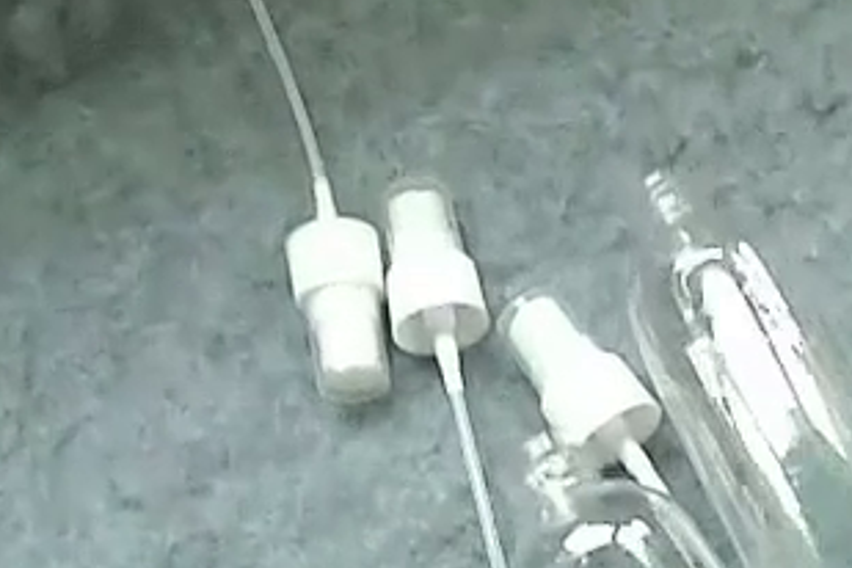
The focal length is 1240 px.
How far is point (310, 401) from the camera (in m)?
0.306
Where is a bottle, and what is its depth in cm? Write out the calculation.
Pixel: (842, 530)
Endpoints: (686, 452), (836, 358)
Span in pixels = sqrt((836 - 686)^2 + (452 - 358)^2) = 177 px
Actual span ≈ 4.2 cm
Depth = focal length * actual span / span in pixels = 1240 * 4.2 / 177 = 29.4 cm
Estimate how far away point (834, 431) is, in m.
0.283
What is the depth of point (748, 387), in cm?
29.0
